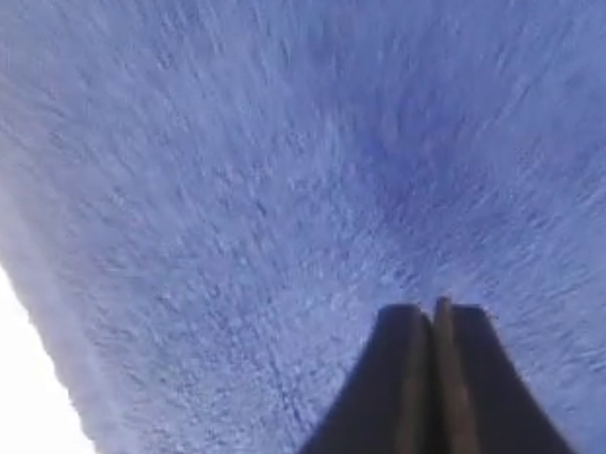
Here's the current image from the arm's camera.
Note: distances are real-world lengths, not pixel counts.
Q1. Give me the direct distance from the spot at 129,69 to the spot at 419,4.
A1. The distance is about 4.1 cm.

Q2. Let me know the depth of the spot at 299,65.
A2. It's about 13.4 cm away.

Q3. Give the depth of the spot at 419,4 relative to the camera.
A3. The depth is 13.0 cm.

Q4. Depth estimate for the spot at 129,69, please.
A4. Looks like 13.6 cm.

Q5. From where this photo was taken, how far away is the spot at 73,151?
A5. 14.1 cm or so.

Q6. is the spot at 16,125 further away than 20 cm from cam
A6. No.

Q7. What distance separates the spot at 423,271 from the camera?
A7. 14.6 cm from the camera.

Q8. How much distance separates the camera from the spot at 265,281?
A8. Around 14.7 cm.

